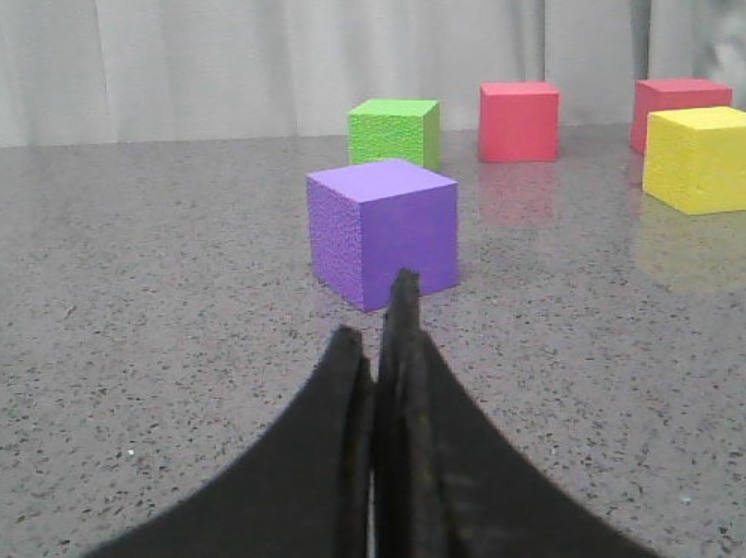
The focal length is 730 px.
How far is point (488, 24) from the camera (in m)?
0.736
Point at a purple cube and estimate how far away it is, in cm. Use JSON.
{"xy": [382, 215], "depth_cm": 36.0}
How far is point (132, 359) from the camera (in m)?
0.336
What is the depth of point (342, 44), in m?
0.733
